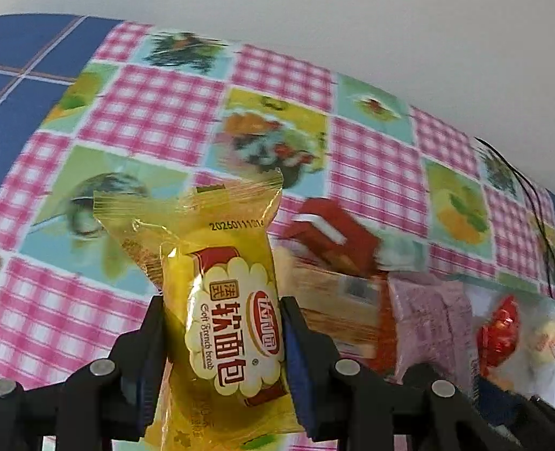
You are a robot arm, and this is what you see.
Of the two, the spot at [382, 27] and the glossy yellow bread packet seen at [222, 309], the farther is the spot at [382, 27].
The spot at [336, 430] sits 6.7 cm from the camera.
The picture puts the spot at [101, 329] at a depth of 20.1 cm.
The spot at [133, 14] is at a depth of 35.7 cm.
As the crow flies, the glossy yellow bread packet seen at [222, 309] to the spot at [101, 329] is 16.2 cm.
